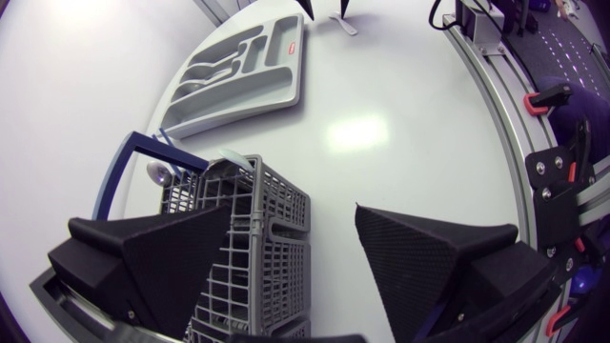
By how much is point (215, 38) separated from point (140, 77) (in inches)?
12.86

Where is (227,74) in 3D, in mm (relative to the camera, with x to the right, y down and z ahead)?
(-157, -185, 453)

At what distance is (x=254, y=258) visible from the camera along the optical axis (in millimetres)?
141

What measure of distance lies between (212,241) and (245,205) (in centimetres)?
9.7

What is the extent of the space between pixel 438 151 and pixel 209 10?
924 millimetres

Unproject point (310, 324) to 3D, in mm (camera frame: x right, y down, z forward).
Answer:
(17, 199, 198)

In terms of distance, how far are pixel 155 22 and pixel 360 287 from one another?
3.601ft

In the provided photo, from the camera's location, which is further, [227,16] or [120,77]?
[227,16]

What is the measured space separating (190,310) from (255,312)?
3.28 inches

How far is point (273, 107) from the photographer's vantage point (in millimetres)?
328

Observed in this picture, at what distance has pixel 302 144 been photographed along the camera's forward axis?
31.2 cm

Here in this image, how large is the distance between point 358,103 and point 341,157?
88 mm

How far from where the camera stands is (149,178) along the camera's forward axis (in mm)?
486

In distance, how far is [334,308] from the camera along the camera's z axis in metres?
0.200

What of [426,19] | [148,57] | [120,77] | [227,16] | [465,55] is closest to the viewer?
[465,55]

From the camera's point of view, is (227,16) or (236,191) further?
(227,16)

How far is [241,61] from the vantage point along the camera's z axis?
40.7 centimetres

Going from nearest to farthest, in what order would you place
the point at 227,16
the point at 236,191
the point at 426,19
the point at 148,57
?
the point at 236,191 < the point at 426,19 < the point at 148,57 < the point at 227,16

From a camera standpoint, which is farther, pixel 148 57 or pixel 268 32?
pixel 148 57

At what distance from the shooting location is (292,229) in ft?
0.697

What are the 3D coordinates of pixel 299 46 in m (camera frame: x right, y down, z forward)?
(0.007, -0.205, 0.369)

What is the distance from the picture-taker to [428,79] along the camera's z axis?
263mm

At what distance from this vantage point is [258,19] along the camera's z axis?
23.22 inches
